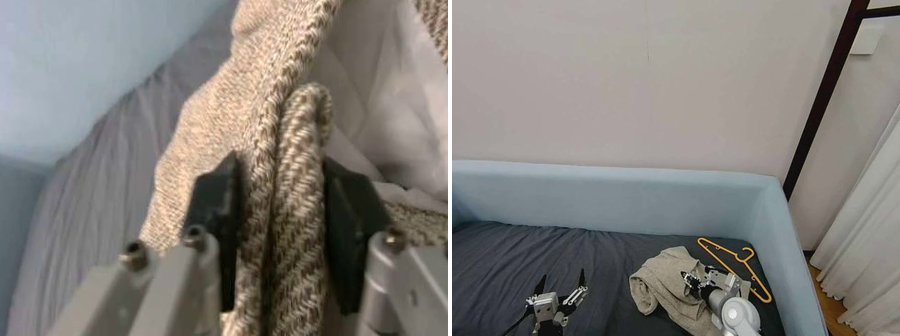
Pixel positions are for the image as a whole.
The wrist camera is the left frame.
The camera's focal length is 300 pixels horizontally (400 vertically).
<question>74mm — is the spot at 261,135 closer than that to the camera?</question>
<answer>no</answer>
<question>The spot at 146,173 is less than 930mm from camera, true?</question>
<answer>yes</answer>
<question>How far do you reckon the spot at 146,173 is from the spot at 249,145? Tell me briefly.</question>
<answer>Just about 404mm.</answer>
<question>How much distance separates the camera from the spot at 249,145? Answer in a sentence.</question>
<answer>It's roughly 129mm from the lens.</answer>
